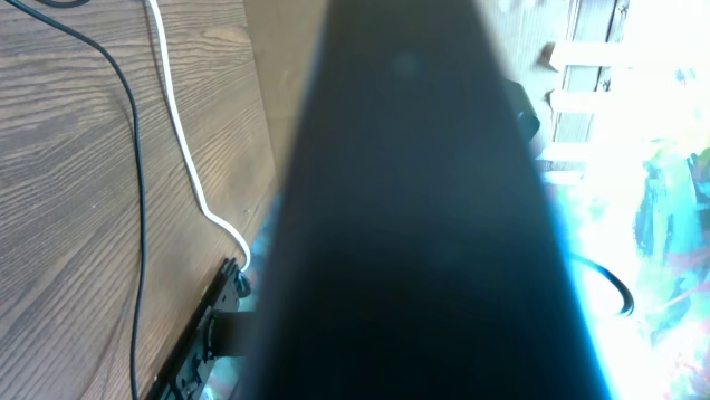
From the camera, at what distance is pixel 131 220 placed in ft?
1.35

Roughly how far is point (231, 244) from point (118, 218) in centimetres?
29.7

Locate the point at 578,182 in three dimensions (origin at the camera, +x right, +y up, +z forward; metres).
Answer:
(0.635, 0.049, 1.019)

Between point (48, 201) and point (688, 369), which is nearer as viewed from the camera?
point (48, 201)

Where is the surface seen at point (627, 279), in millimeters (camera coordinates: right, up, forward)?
(903, -264, 1183)

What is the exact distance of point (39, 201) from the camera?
0.996ft

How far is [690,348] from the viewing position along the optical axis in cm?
132.1

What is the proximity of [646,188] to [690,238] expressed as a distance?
247 mm

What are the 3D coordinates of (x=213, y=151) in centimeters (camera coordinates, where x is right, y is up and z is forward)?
(-24.6, 8.5, 63.2)

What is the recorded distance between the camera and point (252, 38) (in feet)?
2.83

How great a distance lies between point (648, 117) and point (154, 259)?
114.6 cm

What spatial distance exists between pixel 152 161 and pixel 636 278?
1.42 m

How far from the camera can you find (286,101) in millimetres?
930

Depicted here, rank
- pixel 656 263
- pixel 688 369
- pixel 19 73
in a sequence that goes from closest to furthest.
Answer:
1. pixel 19 73
2. pixel 656 263
3. pixel 688 369

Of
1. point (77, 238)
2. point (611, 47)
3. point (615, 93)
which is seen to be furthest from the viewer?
point (615, 93)

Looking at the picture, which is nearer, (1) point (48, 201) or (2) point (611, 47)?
(1) point (48, 201)

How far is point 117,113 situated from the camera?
0.40m

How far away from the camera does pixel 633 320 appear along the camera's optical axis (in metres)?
1.27

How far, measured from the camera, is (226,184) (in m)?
0.68

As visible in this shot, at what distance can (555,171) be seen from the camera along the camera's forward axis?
39.49 inches

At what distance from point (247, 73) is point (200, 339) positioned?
580mm

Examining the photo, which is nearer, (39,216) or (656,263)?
(39,216)

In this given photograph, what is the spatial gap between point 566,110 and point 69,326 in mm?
1047
